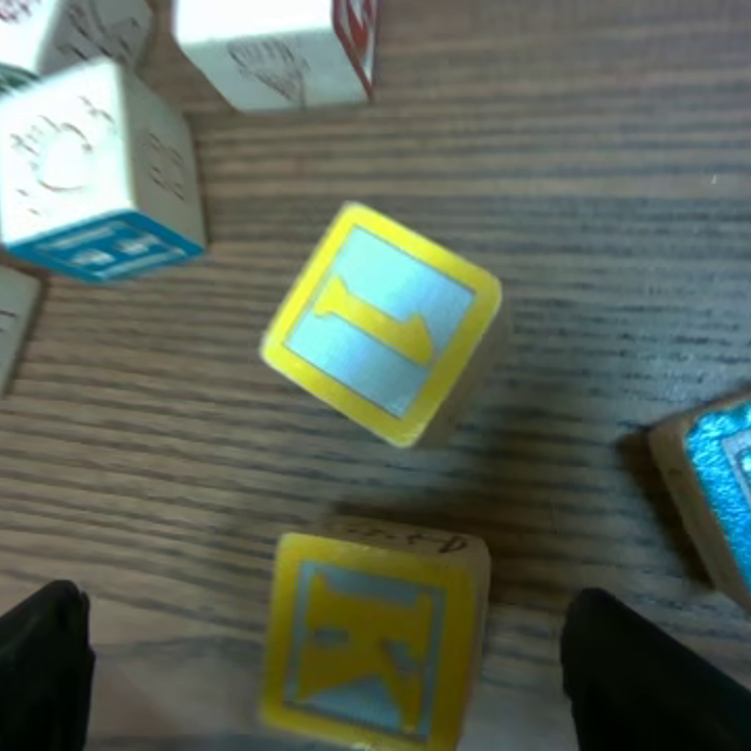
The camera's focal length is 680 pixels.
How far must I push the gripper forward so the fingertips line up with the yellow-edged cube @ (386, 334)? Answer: ~27 mm
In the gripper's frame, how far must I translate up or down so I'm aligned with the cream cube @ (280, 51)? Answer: up 73 mm
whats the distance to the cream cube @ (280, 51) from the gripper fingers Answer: ~99 mm
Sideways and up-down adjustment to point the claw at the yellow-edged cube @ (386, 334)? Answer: right 7 mm; up 33 mm
